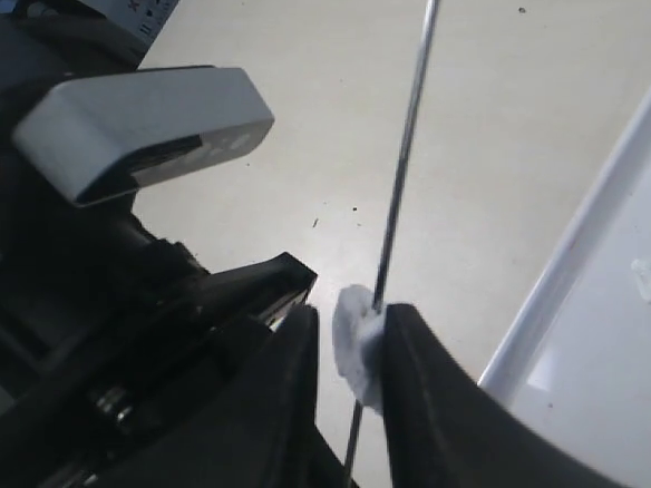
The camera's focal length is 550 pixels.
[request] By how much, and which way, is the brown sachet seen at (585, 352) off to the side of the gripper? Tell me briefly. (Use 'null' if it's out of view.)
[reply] null
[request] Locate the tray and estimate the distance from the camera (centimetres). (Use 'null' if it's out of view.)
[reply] (625, 377), 28.4 centimeters
